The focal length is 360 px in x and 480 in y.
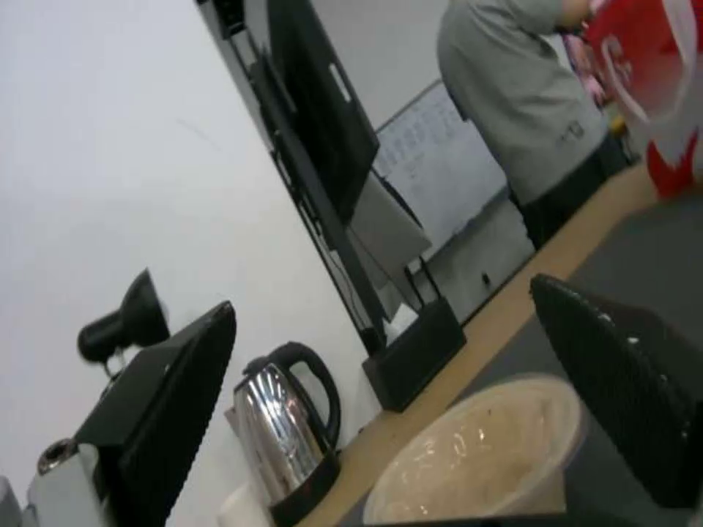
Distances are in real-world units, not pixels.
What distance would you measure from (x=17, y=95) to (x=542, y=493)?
1.123 meters

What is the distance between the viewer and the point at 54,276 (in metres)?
0.769

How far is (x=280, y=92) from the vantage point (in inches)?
40.02

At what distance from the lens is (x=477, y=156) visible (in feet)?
9.567

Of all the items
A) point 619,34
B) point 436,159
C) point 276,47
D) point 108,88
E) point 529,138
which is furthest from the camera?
point 436,159

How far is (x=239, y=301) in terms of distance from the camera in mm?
820

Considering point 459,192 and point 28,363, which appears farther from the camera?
point 459,192

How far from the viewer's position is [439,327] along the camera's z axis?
0.794m

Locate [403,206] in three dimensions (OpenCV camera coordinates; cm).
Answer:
(29.2, -25.9, 197.1)

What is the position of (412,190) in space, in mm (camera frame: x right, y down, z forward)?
(489, -468, 2829)

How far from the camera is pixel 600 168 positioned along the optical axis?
1210 mm

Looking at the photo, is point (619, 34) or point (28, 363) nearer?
point (619, 34)

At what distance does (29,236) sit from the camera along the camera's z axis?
30.31 inches

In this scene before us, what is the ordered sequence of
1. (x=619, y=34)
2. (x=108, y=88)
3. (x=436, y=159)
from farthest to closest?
1. (x=436, y=159)
2. (x=108, y=88)
3. (x=619, y=34)

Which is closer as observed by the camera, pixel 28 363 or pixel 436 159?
pixel 28 363

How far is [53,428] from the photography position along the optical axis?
2.425 ft

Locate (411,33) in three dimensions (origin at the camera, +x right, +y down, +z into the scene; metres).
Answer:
(0.538, -1.594, 3.170)

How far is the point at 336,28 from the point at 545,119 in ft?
7.892

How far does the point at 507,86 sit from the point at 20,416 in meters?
1.521

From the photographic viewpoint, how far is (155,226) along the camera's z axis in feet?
2.660

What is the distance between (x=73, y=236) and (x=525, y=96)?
1366mm

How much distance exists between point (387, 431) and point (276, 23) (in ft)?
2.792

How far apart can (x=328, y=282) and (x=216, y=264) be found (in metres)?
0.263
